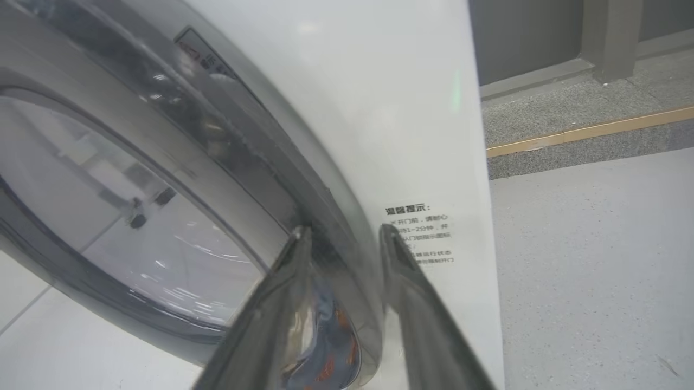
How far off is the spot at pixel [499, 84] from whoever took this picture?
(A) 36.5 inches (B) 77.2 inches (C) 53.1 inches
(A)
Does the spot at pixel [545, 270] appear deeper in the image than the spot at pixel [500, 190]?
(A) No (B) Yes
(A)
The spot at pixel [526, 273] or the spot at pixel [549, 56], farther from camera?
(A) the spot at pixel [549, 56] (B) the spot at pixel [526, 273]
(A)
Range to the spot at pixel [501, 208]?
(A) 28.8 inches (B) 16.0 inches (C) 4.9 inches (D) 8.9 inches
(A)
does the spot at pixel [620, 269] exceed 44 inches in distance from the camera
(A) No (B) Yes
(A)
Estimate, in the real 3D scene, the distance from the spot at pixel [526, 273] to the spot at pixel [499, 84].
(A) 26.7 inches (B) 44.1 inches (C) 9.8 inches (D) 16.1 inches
(A)
